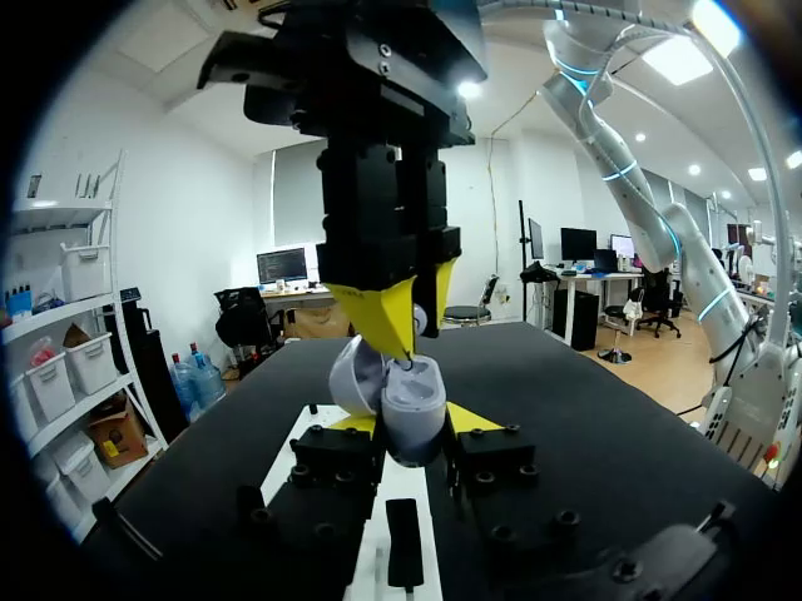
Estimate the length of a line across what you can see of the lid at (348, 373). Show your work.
True span ≈ 2.2 cm
Edges: (329, 370), (382, 380)
Apparent span = √((382 - 329)² + (380 - 370)²) = 54 px
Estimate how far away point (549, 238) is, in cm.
268.9
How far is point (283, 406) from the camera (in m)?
0.346
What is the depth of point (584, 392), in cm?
31.1
